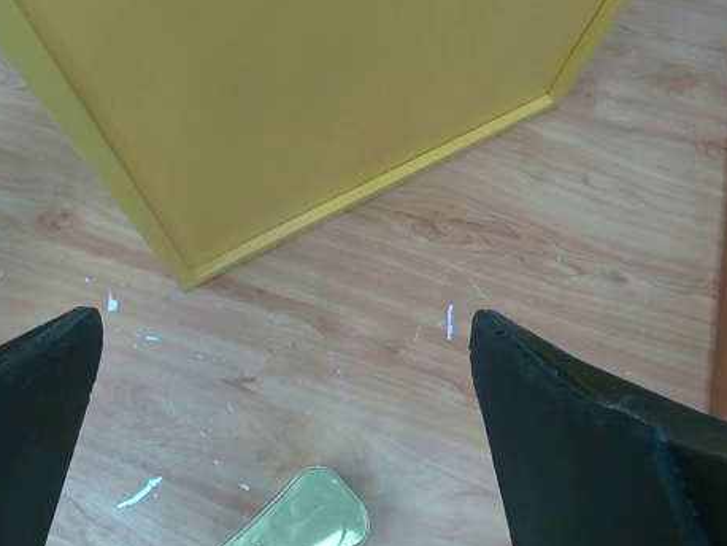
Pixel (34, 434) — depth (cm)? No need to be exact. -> The camera is 11 centimeters from pixel (34, 434).
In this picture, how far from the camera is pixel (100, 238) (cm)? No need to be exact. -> The camera is 47 centimeters from pixel (100, 238).
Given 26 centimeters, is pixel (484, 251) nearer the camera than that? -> no
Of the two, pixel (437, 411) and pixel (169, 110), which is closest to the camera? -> Closer: pixel (169, 110)
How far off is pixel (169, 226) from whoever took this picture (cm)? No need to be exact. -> I'd say 36 centimeters.
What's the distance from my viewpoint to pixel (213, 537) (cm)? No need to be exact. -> The depth is 41 centimeters.
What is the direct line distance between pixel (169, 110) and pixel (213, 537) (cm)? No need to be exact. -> I get 29 centimeters.
